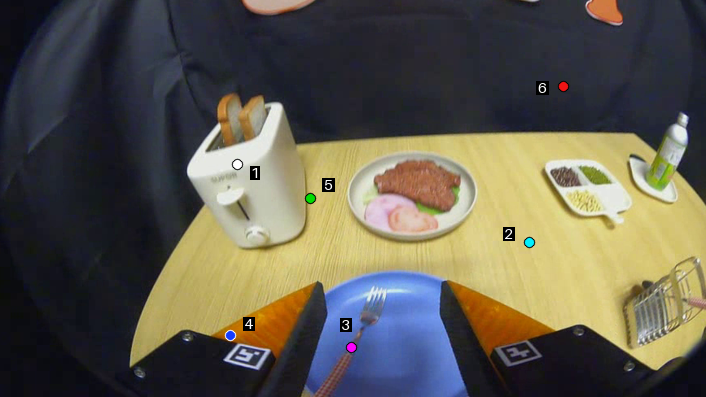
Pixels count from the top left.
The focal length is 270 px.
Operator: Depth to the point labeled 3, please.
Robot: approx. 9.3 in
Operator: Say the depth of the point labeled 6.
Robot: approx. 18.4 in
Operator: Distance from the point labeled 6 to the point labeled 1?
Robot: approx. 29.5 in
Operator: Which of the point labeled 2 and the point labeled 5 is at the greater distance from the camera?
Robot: the point labeled 5
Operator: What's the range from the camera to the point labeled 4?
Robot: approx. 3.5 in
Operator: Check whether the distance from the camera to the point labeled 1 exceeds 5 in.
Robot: yep
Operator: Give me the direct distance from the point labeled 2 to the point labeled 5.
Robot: approx. 14.1 in
